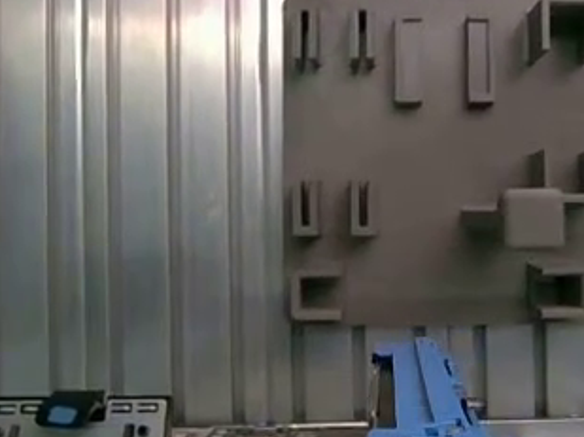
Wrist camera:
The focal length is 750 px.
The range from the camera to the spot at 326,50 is 48.3 centimetres.
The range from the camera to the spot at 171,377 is 50.5 centimetres.
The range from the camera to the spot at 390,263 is 48.1 centimetres.
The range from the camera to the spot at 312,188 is 46.8 centimetres.
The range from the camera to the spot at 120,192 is 50.7 centimetres.
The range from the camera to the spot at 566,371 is 47.9 centimetres.
